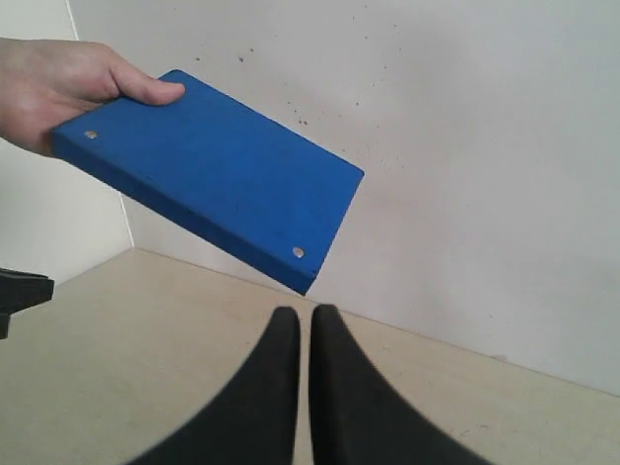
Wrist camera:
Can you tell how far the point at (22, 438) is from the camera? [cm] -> approx. 64.0 centimeters
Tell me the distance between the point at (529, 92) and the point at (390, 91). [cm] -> approx. 16.3 centimeters
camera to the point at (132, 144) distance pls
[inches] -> approx. 11.9 inches
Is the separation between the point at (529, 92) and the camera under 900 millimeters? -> yes
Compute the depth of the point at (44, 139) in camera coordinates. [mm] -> approx. 305 millimeters
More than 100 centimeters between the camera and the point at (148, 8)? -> no
